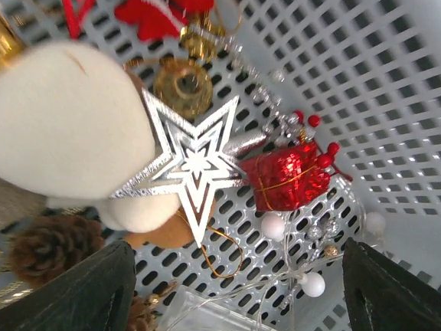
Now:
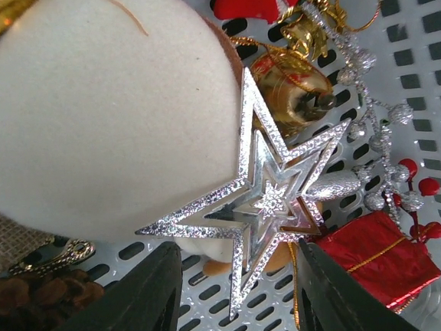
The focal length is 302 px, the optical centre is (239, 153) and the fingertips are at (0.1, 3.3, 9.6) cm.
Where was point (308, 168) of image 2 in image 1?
[217, 134]
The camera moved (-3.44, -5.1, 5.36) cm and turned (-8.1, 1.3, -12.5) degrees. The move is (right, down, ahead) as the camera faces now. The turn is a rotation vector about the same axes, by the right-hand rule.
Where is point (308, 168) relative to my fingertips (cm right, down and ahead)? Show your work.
Match in image 1: (217, 134)
Lens distortion: small
With the camera's turn undone = (217, 134) rotated by (8.1, -1.3, 12.5) degrees = (219, 86)
Shift in x = 219 − 308 = -89 px
Pixels from centre = 219 − 239 = -20 px
Depth = (focal length × move right − pixels from centre × move ahead) ÷ shift = (302 × (-3.44) − (-20) × 5.36) ÷ (-89) = (-1038.88 − (-107.2)) ÷ (-89) = -931.68 ÷ (-89) = 10.5 cm
Right of the camera = (x − centre x) × depth ÷ focal length = (308 − 239) × 10.5 ÷ 302 = 2.4 cm
Down from the camera = (y − centre y) × depth ÷ focal length = (168 − 153) × 10.5 ÷ 302 = 0.5 cm
From the fingertips = (right, down, depth) − fingertips = (2.4, 0.5, 10.5) − (0.1, 3.3, 9.6) = (2.3, -2.8, 0.9) cm
Between the fingers? no
